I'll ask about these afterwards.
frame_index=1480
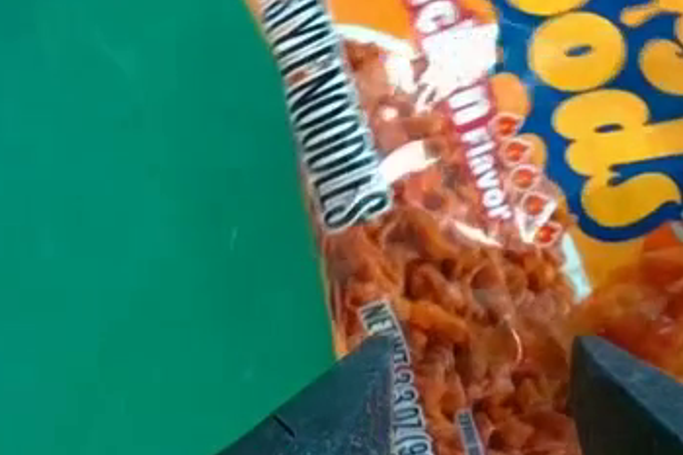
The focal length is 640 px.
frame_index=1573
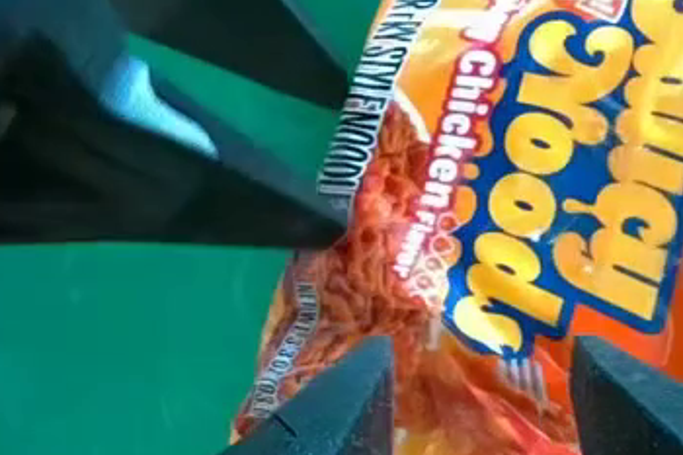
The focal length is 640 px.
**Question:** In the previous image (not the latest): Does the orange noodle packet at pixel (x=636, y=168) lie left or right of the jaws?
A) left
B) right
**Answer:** B) right

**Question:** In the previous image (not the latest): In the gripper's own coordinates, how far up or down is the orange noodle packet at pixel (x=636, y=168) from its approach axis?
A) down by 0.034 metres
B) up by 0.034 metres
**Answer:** B) up by 0.034 metres

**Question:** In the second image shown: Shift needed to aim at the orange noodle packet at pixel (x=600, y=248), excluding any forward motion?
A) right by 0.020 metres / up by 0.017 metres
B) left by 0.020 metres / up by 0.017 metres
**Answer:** A) right by 0.020 metres / up by 0.017 metres

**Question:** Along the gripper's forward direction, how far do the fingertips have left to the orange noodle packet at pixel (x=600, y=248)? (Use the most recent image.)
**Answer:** 0.017 metres

